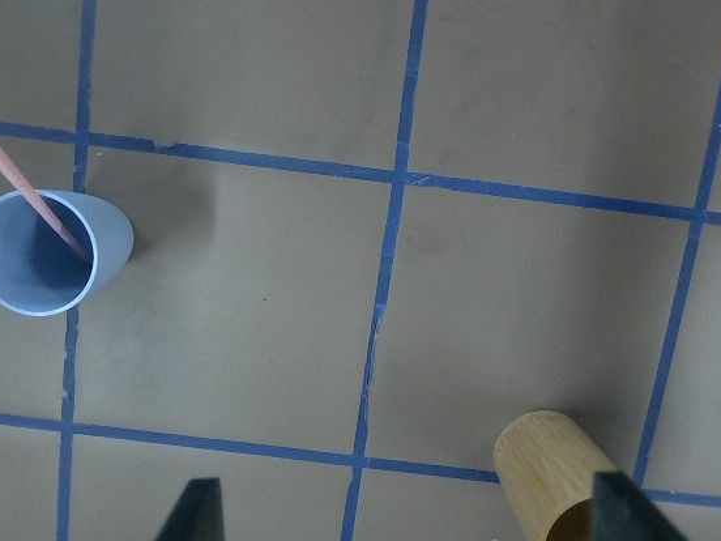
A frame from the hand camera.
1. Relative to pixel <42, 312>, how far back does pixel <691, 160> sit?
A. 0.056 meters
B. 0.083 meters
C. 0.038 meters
B
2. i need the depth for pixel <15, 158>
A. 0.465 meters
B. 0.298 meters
A
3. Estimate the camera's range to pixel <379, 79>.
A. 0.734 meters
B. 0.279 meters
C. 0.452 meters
C
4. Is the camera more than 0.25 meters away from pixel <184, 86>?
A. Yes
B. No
A
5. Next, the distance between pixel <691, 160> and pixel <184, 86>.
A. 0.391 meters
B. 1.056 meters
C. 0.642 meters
A
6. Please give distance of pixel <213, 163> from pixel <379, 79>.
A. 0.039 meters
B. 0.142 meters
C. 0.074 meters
B
